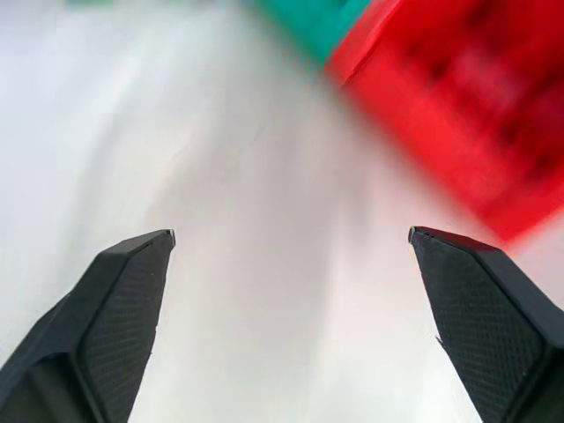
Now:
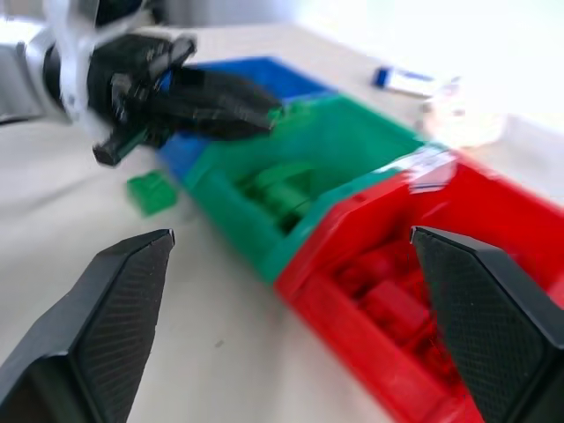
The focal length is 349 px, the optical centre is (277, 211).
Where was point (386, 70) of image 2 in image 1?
out of view
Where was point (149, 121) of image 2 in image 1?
out of view
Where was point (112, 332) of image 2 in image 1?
on the gripper
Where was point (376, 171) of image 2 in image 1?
out of view
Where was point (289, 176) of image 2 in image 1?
out of view
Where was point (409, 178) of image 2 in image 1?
out of view
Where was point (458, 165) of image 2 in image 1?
out of view
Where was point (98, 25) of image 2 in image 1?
out of view
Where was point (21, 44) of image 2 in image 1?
out of view
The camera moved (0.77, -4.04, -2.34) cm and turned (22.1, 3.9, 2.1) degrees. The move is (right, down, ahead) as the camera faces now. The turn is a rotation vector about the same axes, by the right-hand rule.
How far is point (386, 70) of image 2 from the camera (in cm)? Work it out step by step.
In image 1: out of view, so can't triangulate
Estimated depth ≈ 61.4 cm
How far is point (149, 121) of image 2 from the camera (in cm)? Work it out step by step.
In image 1: out of view, so can't triangulate
Estimated depth ≈ 20.6 cm
